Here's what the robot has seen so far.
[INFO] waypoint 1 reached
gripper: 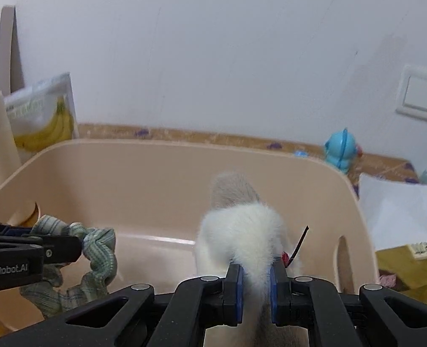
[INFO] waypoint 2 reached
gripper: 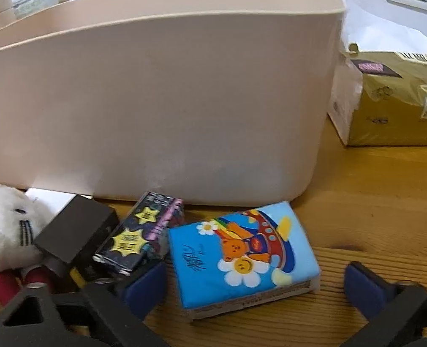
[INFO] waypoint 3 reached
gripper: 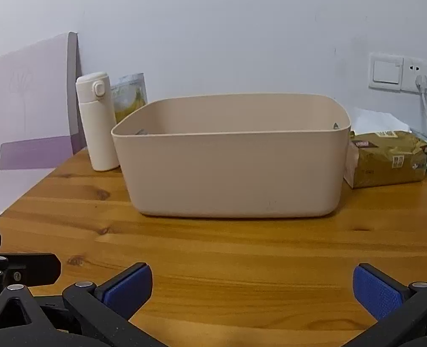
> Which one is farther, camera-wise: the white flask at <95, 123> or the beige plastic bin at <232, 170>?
The white flask sits farther back.
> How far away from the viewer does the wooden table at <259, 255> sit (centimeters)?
I'd estimate 32.6cm.
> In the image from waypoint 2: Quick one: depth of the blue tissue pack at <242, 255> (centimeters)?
Around 14.0cm.
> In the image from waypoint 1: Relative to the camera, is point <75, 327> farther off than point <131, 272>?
no
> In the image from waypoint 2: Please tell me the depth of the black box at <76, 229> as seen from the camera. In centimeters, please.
Its depth is about 15.0cm.
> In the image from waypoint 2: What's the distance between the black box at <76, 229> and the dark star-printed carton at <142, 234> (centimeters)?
Roughly 3.5cm in a straight line.
